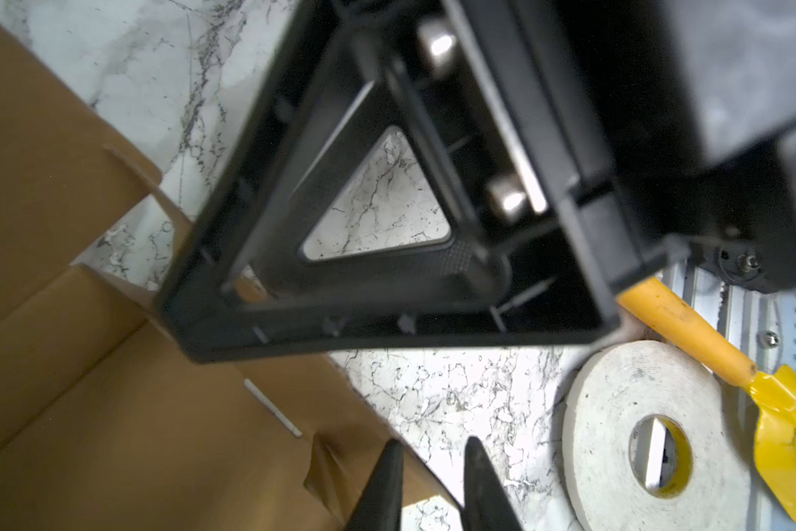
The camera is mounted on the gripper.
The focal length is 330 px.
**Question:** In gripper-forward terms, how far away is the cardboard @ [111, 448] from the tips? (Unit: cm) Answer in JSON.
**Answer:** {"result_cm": 4.0}

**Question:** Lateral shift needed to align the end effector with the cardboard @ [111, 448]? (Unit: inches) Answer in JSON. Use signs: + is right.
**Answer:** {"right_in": -5.6}

